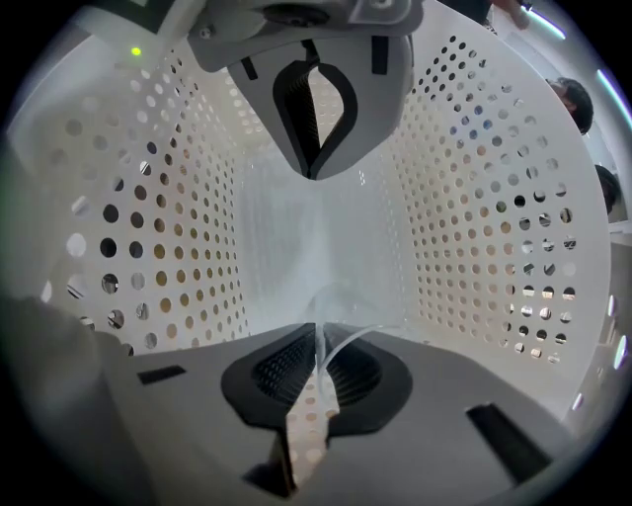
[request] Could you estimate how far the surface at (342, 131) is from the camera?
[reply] approximately 0.081 metres
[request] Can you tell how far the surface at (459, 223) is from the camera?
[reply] approximately 0.143 metres
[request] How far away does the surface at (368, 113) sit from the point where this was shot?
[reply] approximately 0.065 metres
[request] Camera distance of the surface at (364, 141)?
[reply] approximately 0.083 metres
